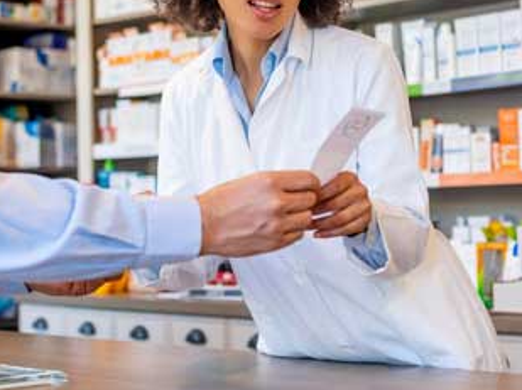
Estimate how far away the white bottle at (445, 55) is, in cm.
421.1
